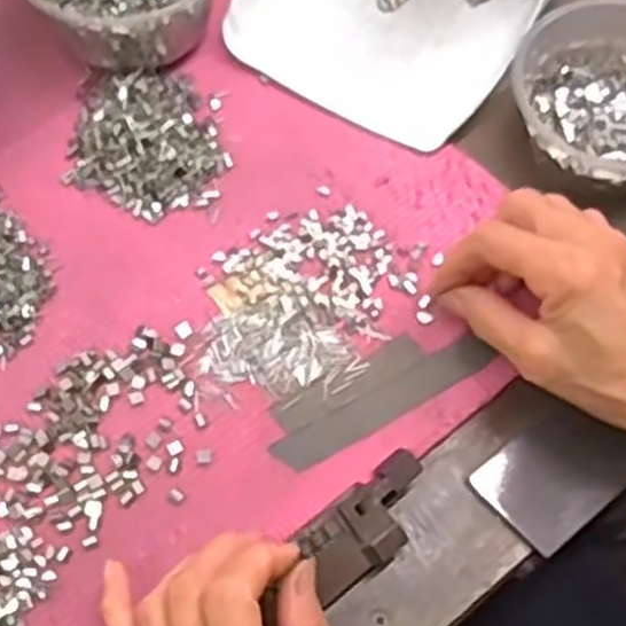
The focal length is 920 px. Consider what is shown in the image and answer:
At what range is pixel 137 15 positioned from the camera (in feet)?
1.580

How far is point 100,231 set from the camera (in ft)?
1.566

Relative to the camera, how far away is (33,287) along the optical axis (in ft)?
1.492

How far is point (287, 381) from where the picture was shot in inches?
17.32

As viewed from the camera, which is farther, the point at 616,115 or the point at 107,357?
the point at 616,115

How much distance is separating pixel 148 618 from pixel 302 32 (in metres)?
0.346

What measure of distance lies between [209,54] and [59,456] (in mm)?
247

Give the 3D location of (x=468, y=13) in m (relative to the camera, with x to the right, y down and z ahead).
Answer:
(0.089, -0.174, 0.554)

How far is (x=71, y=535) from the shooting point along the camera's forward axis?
401mm

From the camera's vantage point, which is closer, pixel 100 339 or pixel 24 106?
pixel 100 339

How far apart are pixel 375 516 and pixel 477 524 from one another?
0.175ft

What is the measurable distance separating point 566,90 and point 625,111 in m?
0.032

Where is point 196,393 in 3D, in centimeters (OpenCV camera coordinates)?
(-5.6, 3.9, 43.5)

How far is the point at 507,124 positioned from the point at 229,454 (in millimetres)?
232

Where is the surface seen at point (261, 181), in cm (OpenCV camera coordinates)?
(-2.8, -6.9, 49.3)

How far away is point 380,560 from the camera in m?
0.401

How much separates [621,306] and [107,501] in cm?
23.8

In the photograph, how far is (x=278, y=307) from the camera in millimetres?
457

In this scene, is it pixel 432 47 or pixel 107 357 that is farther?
pixel 432 47

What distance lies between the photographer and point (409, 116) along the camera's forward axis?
517 mm

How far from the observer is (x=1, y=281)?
450 millimetres
